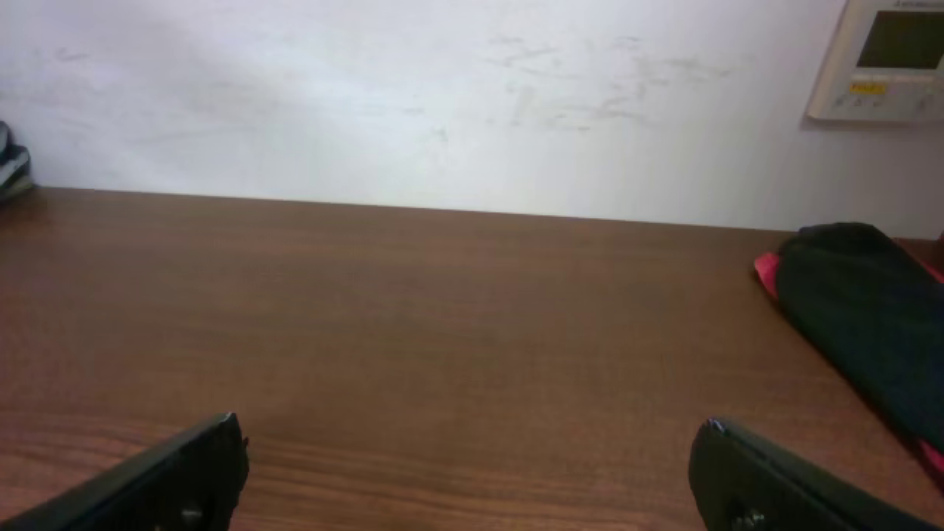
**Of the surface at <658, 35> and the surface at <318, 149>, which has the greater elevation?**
the surface at <658, 35>

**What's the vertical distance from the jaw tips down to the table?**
approx. 17.2 centimeters

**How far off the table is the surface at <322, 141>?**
approx. 8.1 centimeters

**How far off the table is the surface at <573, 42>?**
approx. 20.6 centimeters

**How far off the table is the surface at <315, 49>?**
approx. 18.8 centimeters

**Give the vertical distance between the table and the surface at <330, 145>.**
approx. 7.7 centimeters

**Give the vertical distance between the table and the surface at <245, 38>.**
approx. 19.7 centimeters

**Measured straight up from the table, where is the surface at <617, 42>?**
approx. 20.8 centimeters

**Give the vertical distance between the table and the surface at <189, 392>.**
approx. 0.0 centimeters

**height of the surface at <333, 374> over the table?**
approx. 0.0 centimeters

